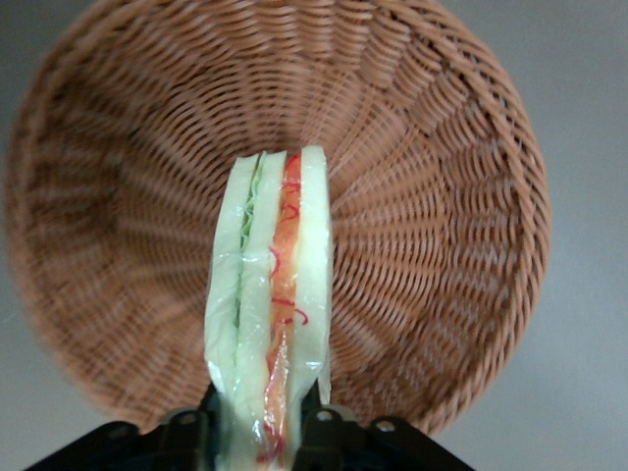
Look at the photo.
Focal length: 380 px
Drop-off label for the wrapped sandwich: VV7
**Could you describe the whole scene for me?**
A round, brown woven basket sits on a plain grey surface, seen from above. In front of it, a black gripper holds a sandwich in clear wrapping, with pale bread, an orange-red filling and a bit of green. Nothing else can be seen inside the basket.

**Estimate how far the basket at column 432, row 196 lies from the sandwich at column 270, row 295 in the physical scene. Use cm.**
14.0 cm

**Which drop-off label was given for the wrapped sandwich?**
The drop-off label for the wrapped sandwich is VV7.

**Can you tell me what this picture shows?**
A black gripper is holding a sandwich in clear wrapping over a round woven basket.

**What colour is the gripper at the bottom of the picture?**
Black

